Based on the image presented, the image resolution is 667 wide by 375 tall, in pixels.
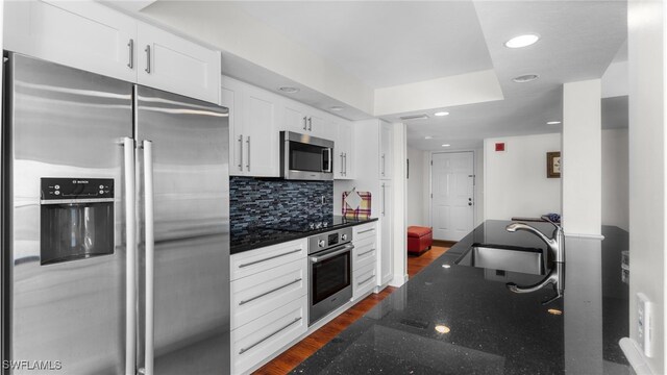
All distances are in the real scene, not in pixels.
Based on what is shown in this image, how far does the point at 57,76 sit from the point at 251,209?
1.85 metres

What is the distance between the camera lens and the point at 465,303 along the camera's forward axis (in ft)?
3.51

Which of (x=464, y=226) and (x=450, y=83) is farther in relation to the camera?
(x=464, y=226)

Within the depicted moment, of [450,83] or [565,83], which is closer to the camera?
[565,83]

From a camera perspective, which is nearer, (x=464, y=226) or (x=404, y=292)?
(x=404, y=292)

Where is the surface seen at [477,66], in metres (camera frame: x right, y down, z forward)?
(1.31, -1.10, 2.93)

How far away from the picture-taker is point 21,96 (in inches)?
42.3

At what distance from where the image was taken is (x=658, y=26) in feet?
1.76

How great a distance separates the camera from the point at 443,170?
7164 mm

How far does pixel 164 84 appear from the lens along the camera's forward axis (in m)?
1.63

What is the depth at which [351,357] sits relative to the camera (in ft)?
2.39

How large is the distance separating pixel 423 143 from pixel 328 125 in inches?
124

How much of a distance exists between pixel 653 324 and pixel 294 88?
2.50m

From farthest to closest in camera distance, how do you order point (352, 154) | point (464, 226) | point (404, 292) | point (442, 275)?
point (464, 226)
point (352, 154)
point (442, 275)
point (404, 292)

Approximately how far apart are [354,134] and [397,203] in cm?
104

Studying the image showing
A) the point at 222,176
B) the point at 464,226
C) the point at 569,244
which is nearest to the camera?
the point at 222,176

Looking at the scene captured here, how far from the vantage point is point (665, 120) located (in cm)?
51

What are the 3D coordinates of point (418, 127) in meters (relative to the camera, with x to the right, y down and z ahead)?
(1.17, -0.83, 4.48)

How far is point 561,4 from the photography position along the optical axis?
4.62 feet

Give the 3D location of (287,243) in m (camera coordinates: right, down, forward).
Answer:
(-0.34, 0.41, 2.41)

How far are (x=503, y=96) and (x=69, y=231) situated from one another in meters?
3.21

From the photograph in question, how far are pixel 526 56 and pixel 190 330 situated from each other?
2453 millimetres

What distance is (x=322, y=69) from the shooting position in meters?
2.81
